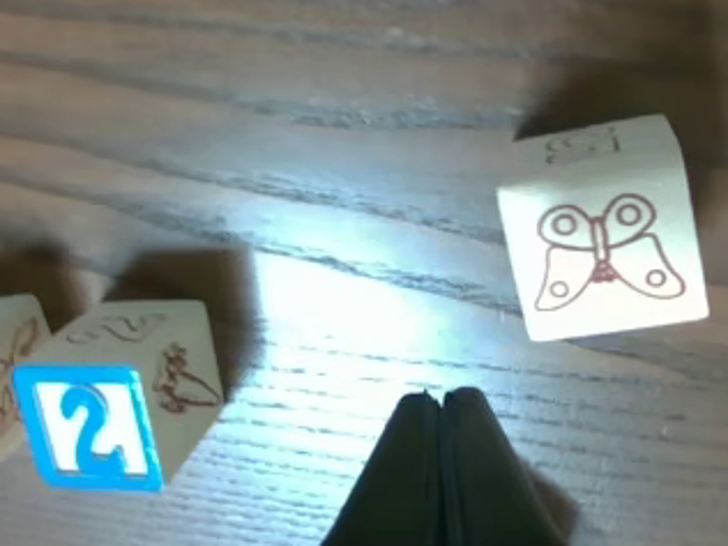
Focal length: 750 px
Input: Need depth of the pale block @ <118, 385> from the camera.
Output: ~150mm
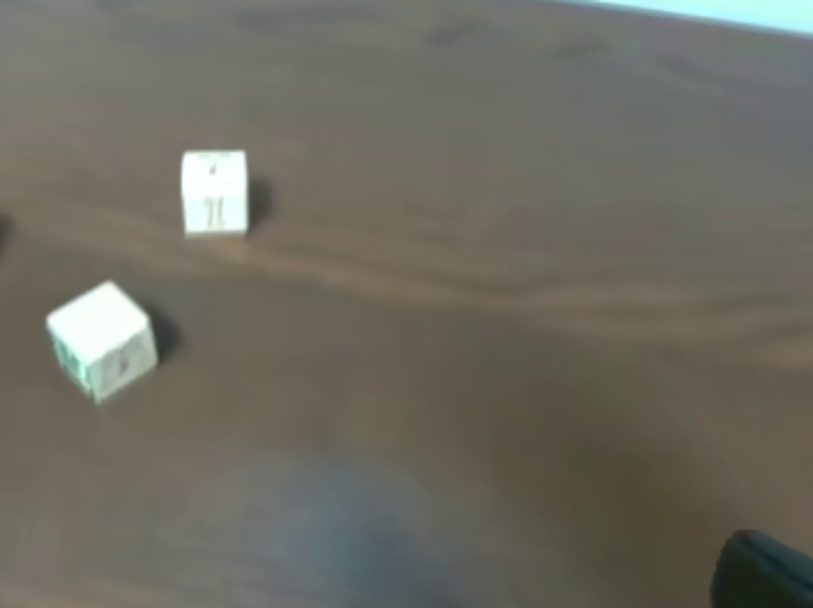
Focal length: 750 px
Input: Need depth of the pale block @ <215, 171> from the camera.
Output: ~357mm
